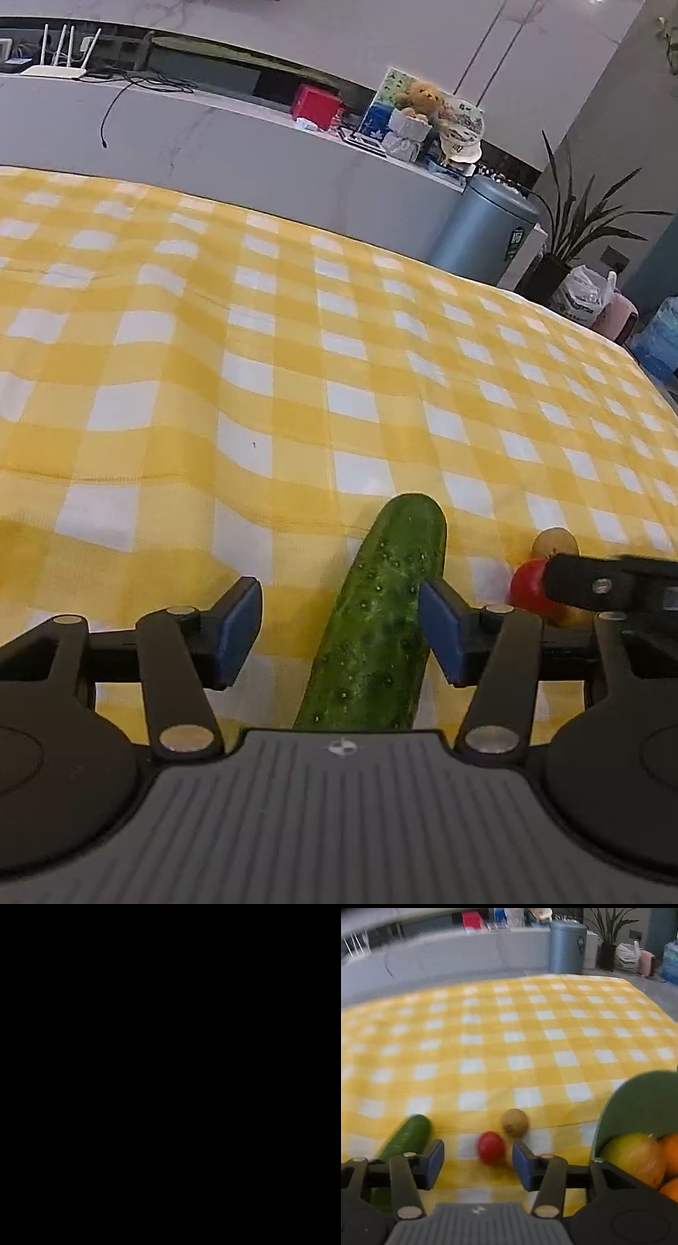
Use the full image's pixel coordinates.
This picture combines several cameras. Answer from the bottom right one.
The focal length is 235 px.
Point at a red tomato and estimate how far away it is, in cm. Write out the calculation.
Position in the image: (491, 1147)
Endpoints: (491, 1131), (491, 1165)
Apparent size = 1165 − 1131 = 34 px
Actual size ≈ 3.0 cm
Distance from the camera = focal length × actual size ÷ apparent size = 235 × 3.0 ÷ 34 = 20.7 cm
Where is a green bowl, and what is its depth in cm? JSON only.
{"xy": [669, 1104], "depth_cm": 15.5}
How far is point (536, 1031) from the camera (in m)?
0.33
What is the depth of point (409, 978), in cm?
145.6
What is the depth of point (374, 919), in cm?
127.7
